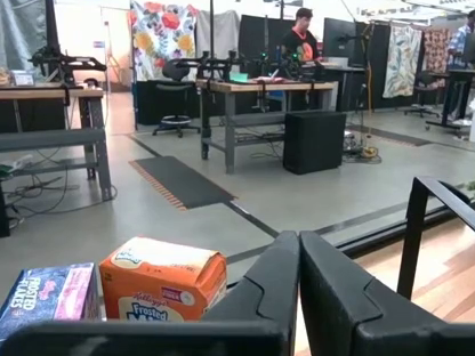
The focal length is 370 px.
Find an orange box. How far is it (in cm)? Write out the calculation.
Location: (162, 283)
Endpoints: (100, 278), (226, 281)
Apparent size = sqrt((226 - 100)^2 + (281 - 278)^2) = 126 px
Physical size ≈ 8.1 cm
Distance from the camera = focal length * physical size / apparent size = 370 * 8.1 / 126 = 23.8 cm
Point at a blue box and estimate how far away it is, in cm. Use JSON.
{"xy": [35, 307], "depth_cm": 19.2}
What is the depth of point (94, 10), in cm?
443.6
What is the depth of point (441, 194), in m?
0.226
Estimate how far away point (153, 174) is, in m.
3.661
